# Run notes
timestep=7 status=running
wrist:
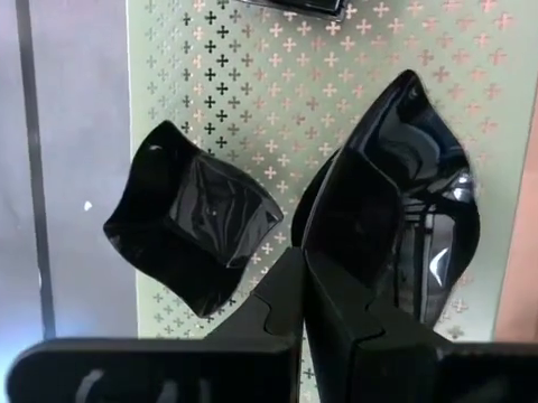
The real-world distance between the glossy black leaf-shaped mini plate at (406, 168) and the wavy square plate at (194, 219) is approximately 0.117 m.
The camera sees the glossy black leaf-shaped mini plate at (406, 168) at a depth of 0.161 m.
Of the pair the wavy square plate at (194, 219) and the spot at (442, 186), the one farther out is the wavy square plate at (194, 219).
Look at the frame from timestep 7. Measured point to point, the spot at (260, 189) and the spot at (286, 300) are 0.132 m apart.
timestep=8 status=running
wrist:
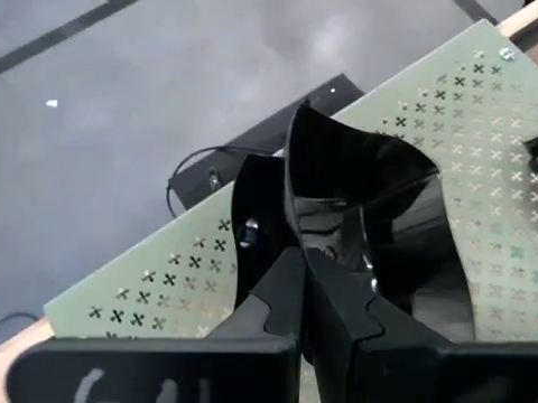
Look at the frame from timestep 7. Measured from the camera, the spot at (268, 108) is 0.209 m away.
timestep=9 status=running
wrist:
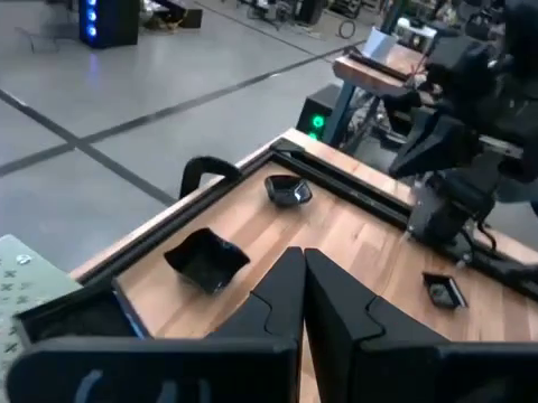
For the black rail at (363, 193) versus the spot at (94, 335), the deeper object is the black rail at (363, 193).
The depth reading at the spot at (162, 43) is 3.869 m.
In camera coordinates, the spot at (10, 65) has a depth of 2.672 m.
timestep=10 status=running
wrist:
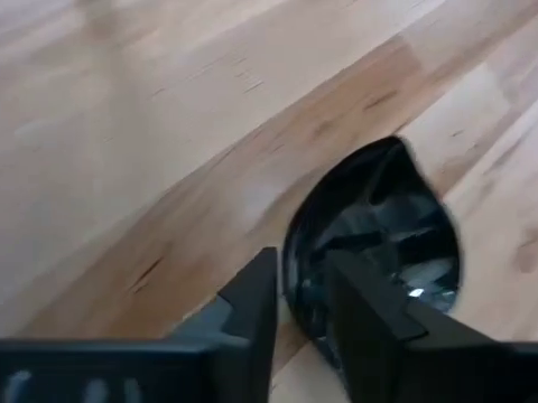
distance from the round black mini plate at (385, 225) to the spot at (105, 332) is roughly 0.113 m
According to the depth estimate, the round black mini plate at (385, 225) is 0.147 m from the camera.
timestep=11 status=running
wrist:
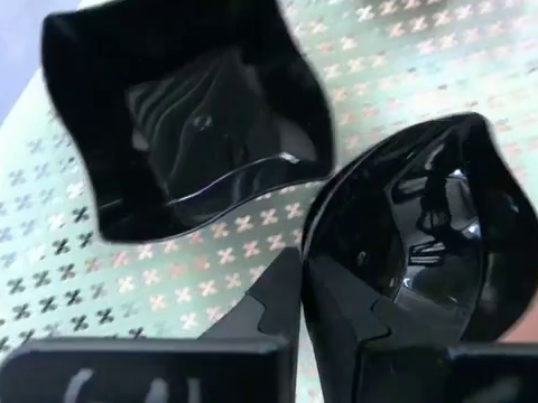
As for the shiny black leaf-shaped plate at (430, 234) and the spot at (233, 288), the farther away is the spot at (233, 288).
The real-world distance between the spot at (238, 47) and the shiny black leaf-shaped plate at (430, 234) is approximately 0.110 m.
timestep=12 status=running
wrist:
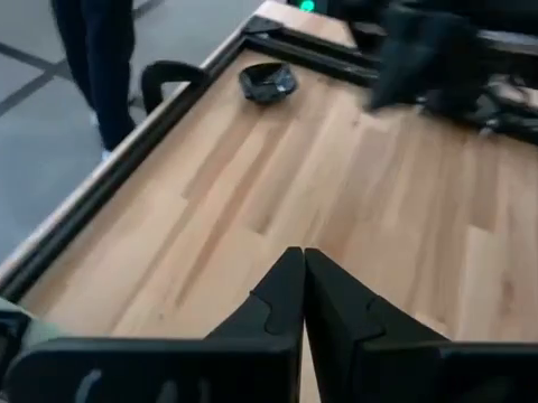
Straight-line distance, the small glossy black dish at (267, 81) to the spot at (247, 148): 0.128 m.
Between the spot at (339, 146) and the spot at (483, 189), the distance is 0.204 m.
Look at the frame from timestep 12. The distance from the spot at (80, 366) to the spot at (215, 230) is 0.385 m.
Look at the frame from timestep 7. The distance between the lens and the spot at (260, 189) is 0.201 m.
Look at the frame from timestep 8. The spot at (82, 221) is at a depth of 1.269 m.
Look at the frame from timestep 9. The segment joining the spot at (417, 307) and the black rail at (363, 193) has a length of 0.275 m.
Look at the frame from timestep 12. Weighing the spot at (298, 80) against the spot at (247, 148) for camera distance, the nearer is the spot at (247, 148).
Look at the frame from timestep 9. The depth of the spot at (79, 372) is 0.035 m.
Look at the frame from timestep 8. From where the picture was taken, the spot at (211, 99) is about 1.403 m away.
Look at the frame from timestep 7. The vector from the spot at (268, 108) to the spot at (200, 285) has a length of 0.109 m.
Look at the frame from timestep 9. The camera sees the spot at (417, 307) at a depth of 0.550 m.
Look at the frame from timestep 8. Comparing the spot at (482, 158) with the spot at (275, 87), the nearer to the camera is the spot at (482, 158).
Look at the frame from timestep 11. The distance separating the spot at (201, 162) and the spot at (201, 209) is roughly 0.021 m.
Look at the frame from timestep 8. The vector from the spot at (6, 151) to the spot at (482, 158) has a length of 1.615 m.
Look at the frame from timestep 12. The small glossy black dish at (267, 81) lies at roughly 0.556 m from the camera.
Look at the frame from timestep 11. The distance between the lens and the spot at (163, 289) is 0.157 m.
